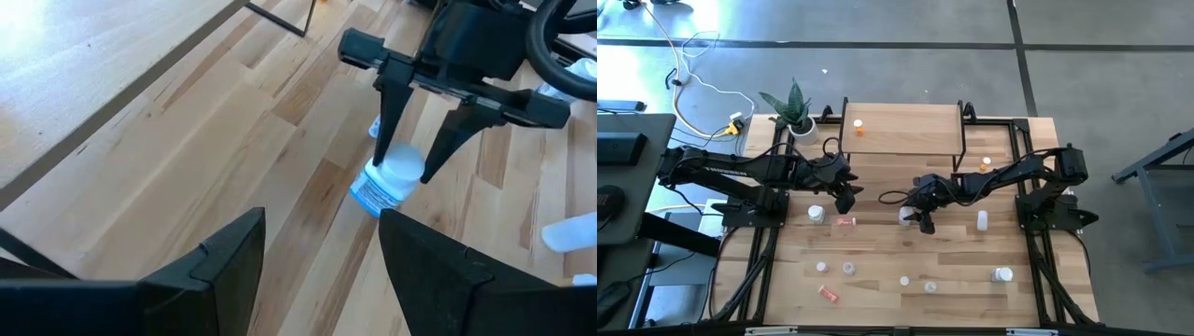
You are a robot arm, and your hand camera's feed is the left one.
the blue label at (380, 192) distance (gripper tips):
199 millimeters
